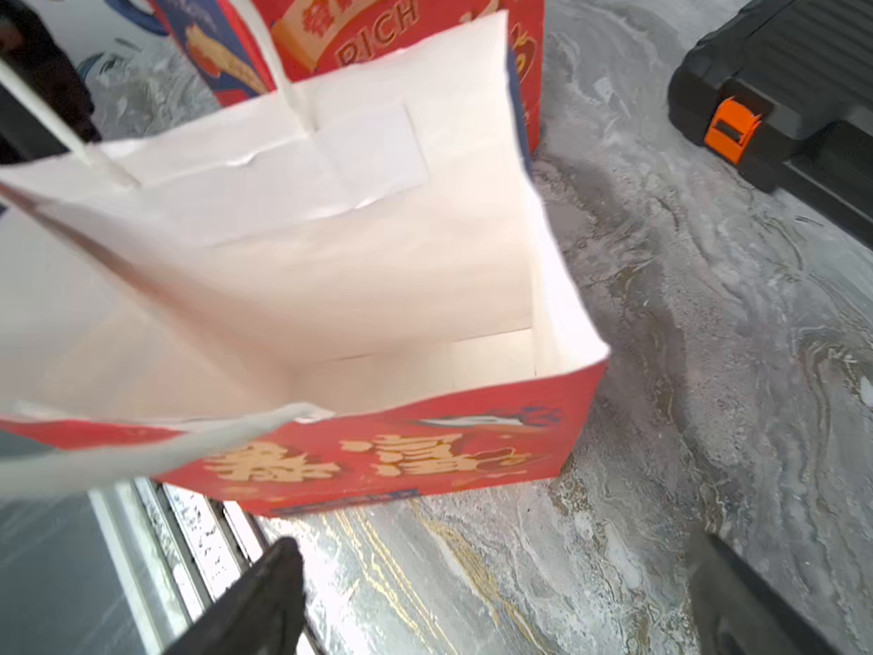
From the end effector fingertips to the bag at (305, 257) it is 0.190 m.
